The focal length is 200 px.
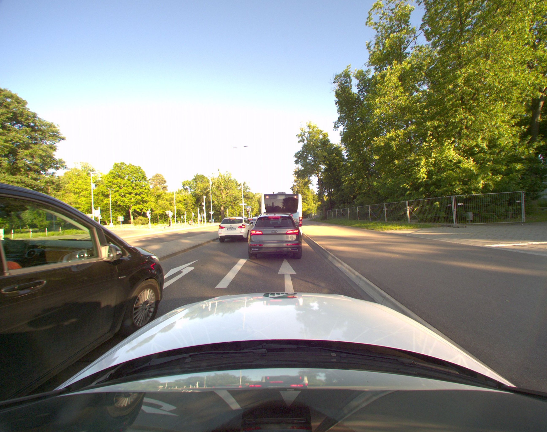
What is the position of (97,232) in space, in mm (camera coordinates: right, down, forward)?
(-1942, 192, 2209)

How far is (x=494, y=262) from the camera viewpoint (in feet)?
16.0

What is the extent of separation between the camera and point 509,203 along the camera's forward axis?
52.6 ft

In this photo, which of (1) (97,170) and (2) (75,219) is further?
(1) (97,170)

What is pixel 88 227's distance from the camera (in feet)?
6.99

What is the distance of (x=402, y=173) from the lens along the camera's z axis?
827 inches

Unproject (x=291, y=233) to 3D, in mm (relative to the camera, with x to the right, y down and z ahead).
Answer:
(463, 601, 6808)

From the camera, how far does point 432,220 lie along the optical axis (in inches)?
645

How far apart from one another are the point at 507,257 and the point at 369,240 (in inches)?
190

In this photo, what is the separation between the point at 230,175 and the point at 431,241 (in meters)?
67.0

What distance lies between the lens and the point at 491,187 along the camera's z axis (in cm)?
1282

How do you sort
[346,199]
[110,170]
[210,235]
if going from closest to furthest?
1. [210,235]
2. [346,199]
3. [110,170]

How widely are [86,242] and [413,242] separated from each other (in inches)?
383

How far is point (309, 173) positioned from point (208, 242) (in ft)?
93.7

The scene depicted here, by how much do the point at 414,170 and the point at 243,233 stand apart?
14.8m

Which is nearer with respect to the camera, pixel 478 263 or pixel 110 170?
pixel 478 263

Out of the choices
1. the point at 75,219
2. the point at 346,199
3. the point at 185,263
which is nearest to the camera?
the point at 75,219

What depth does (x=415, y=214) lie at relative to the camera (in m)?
16.5

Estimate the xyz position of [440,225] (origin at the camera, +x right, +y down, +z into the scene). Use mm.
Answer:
(11310, 728, 14156)

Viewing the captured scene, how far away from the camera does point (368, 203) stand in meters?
24.4

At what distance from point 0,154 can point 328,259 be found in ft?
115

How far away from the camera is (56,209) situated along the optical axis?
185cm

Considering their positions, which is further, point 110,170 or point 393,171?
point 110,170
